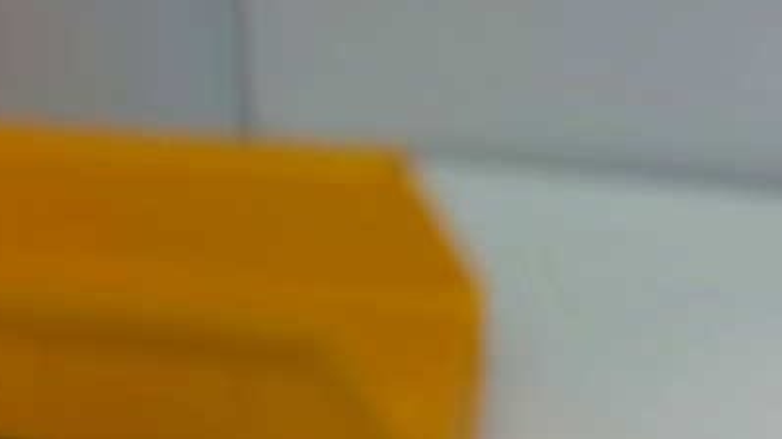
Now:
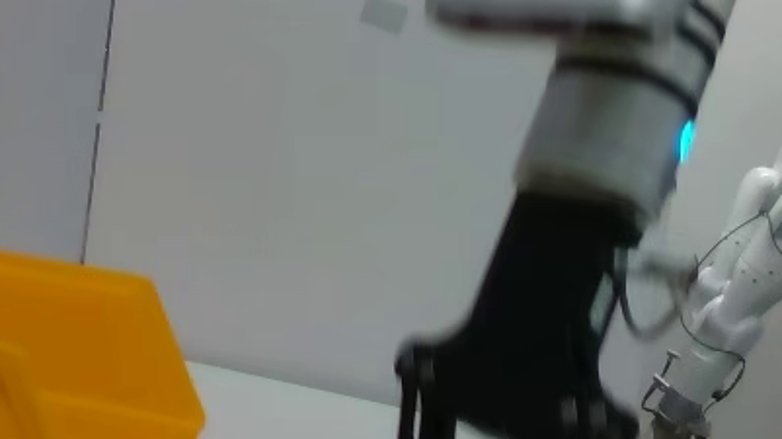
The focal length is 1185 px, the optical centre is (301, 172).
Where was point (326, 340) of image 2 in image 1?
[529, 119]
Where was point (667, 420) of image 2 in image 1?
out of view
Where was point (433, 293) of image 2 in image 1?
[652, 53]
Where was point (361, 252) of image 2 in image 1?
[562, 17]
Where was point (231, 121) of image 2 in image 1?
out of view
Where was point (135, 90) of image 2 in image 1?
out of view
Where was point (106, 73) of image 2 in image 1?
out of view
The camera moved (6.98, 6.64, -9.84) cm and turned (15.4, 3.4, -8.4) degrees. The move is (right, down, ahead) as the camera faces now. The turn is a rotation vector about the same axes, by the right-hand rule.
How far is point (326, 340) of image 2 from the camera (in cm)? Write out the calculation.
Same point in image 1: (529, 119)
Lens distortion: small
Without the rotation = (529, 119) rotated by (-15.4, -3.4, 8.4) degrees = (444, 470)
Disparity in y = 470 − 340 = 130 px
Pixels from centre = 470 − 172 = 298 px
Depth = (focal length × move down − pixels from centre × move ahead) ÷ disparity = (1185 × 6.64 − 298 × (-9.84)) ÷ 130 = (7868.4 − (-2932.32)) ÷ 130 = 10800.72 ÷ 130 = 83.1 cm
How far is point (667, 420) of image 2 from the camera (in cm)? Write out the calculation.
Same point in image 1: out of view, so can't triangulate
Estimated depth ≈ 198.4 cm
